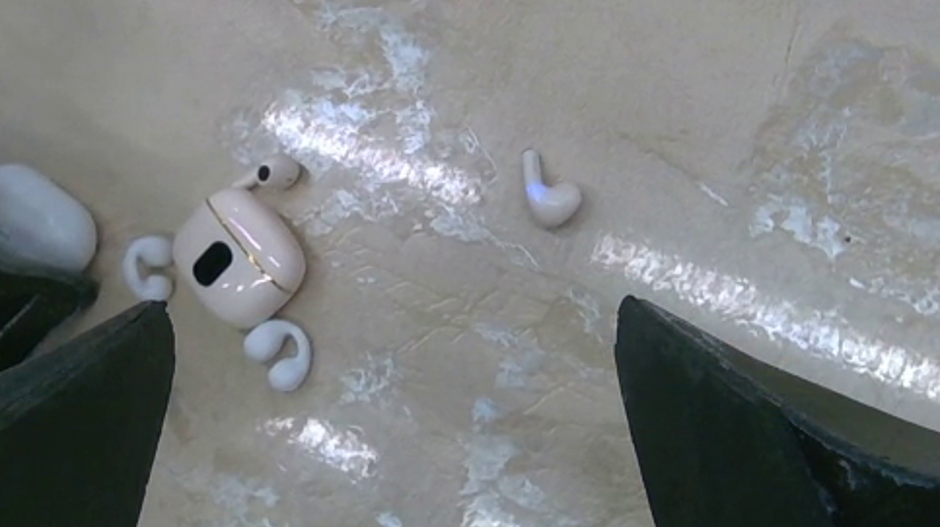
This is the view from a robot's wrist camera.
Prompt: How far is it, along the gripper's heading, from the fingertips to the hook-shaped white bud seen at (271, 347)? Report lengths in mm. Roughly is fine. Leave out the unit.
Response: 70

Prompt: By how much, and which way, is the hook-shaped white bud seen at (271, 347) off to the side of the gripper? Report lengths in mm. Roughly is fine.
Response: left by 48

Prompt: Which way, and how far, should the hand shift sideways to be centered on the lone white bud seen at (549, 193)? Report lengths in mm. Roughly is fine.
Response: right by 55

